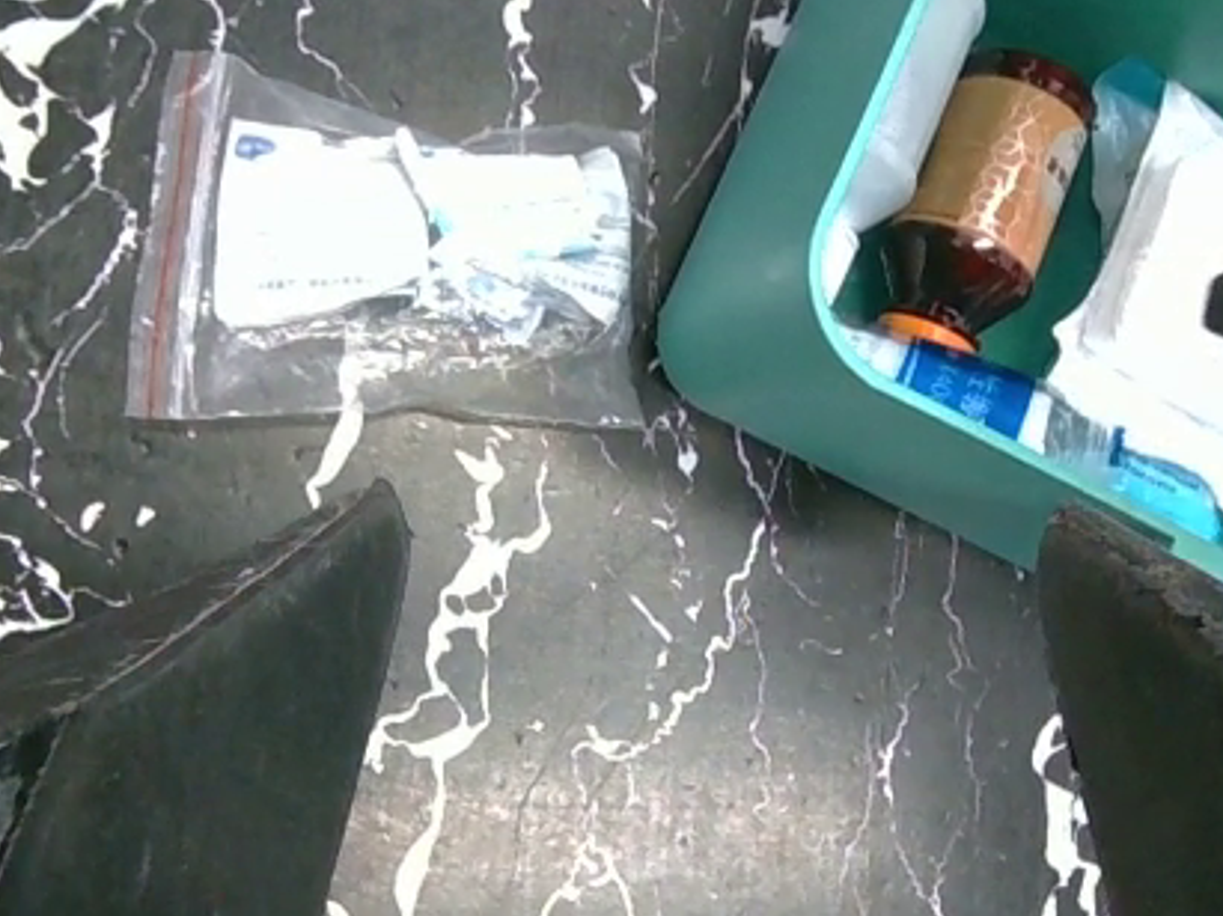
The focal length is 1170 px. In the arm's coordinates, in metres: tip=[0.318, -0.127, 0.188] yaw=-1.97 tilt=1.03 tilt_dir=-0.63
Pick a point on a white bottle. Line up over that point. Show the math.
White bottle: at (959, 10)
Going straight down, the gripper lands at: (494, 518)
Gap right in the image ≈ 0.114 m
Gap up in the image ≈ 0.137 m
Image right, in the arm's axes = (cos(yaw), sin(yaw)) = (cos(-1.97), sin(-1.97)) = (-0.389, -0.921)
Image up, in the arm's axes = (-sin(yaw), cos(yaw)) = (0.921, -0.389)
Move = gap right × image right + gap up × image up = 0.114 × (-0.389, -0.921) + 0.137 × (0.921, -0.389) = (0.082, -0.158) m
Target = tip + move = (0.318, -0.127) + (0.082, -0.158) = (0.400, -0.285) m
Distance to move = √(0.082² + (-0.158)²) = 0.178 m
Already lined up (within 0.02 m)? 0.178 ≥ 0.02, so no
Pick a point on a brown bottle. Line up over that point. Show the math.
Brown bottle: at (965, 248)
Going straight down, the gripper lands at: (494, 518)
Gap right in the image ≈ 0.116 m
Gap up in the image ≈ 0.072 m
Image right, in the arm's axes = (cos(yaw), sin(yaw)) = (cos(-1.97), sin(-1.97)) = (-0.389, -0.921)
Image up, in the arm's axes = (-sin(yaw), cos(yaw)) = (0.921, -0.389)
Move = gap right × image right + gap up × image up = 0.116 × (-0.389, -0.921) + 0.072 × (0.921, -0.389) = (0.021, -0.135) m
Target = tip + move = (0.318, -0.127) + (0.021, -0.135) = (0.339, -0.262) m
Distance to move = √(0.021² + (-0.135)²) = 0.137 m
Already lined up (within 0.02 m)? 0.137 ≥ 0.02, so no
